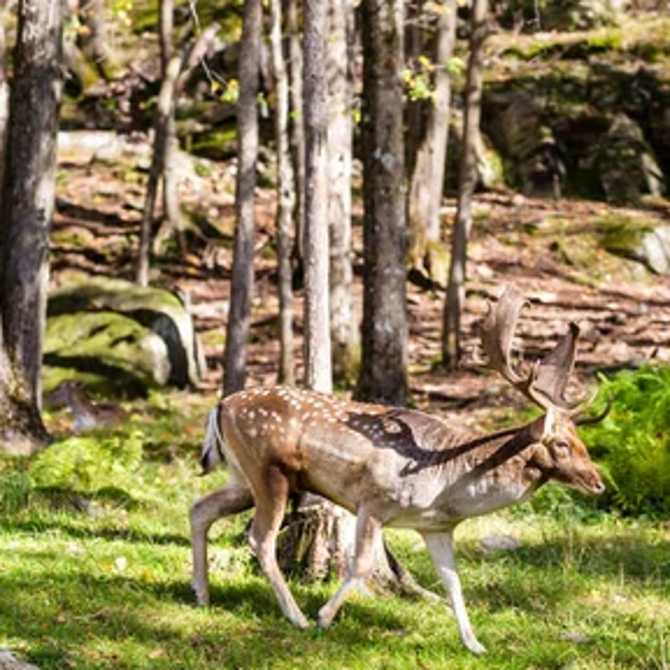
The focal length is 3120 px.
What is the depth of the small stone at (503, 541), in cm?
2565.6
